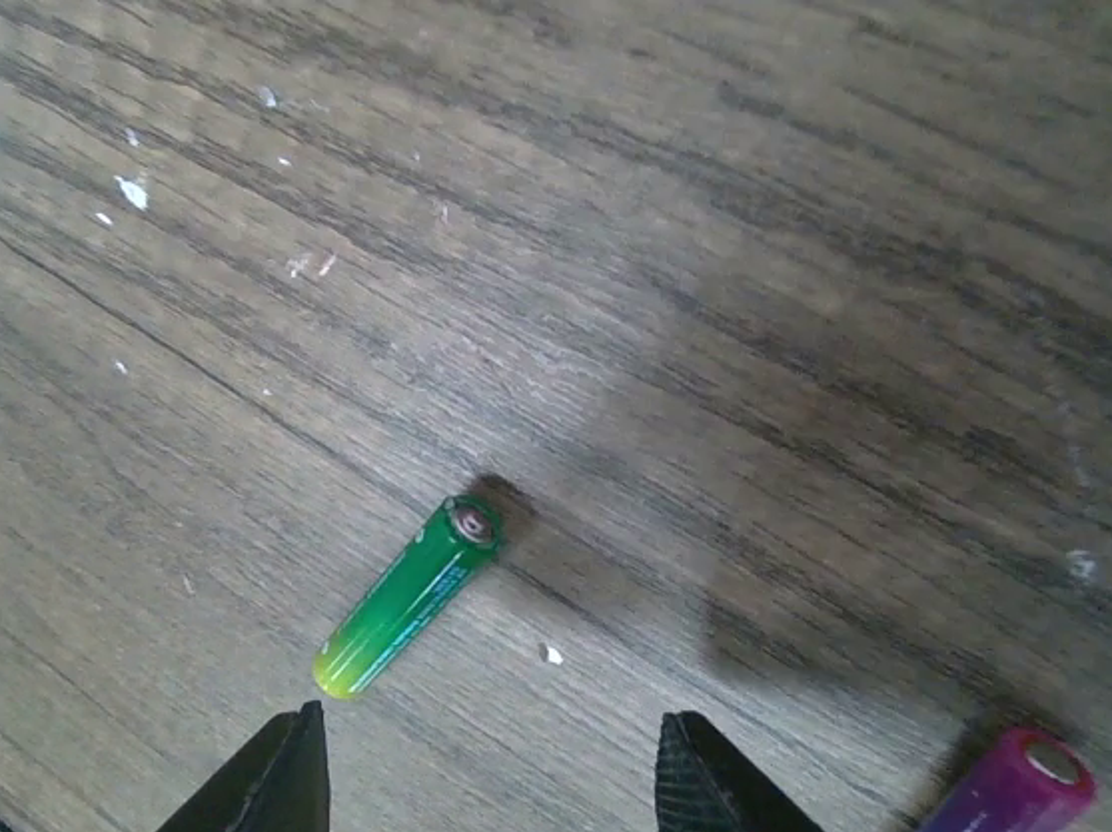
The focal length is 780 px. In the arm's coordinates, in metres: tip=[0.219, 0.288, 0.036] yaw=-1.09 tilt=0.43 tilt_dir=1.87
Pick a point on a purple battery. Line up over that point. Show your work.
Purple battery: at (1027, 789)
Where the gripper would land: (587, 664)
Error right in the image ≈ 0.055 m
Error up in the image ≈ 0.003 m
Image right, in the arm's axes = (cos(yaw), sin(yaw)) = (cos(-1.09), sin(-1.09)) = (0.462, -0.887)
Image up, in the arm's axes = (-sin(yaw), cos(yaw)) = (0.887, 0.462)
Move = error right × image right + error up × image up = 0.055 × (0.462, -0.887) + 0.003 × (0.887, 0.462) = (0.028, -0.047) m
New position = tip + move = (0.219, 0.288) + (0.028, -0.047) = (0.247, 0.241) m
Distance to move = √(0.028² + (-0.047)²) = 0.055 m
Lined up already (within 0.02 m)? 0.055 ≥ 0.02, so no
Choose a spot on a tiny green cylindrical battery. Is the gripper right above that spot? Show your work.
Tiny green cylindrical battery: at (460, 539)
Where the gripper would land: (587, 664)
Error right in the image ≈ -0.015 m
Error up in the image ≈ 0.021 m
Image right, in the arm's axes = (cos(yaw), sin(yaw)) = (cos(-1.09), sin(-1.09)) = (0.462, -0.887)
Image up, in the arm's axes = (-sin(yaw), cos(yaw)) = (0.887, 0.462)
Move = error right × image right + error up × image up = -0.015 × (0.462, -0.887) + 0.021 × (0.887, 0.462) = (0.012, 0.023) m
New position = tip + move = (0.219, 0.288) + (0.012, 0.023) = (0.231, 0.311) m
Distance to move = √(0.012² + 0.023²) = 0.026 m
Lined up (within 0.02 m)? 0.026 ≥ 0.02, so no
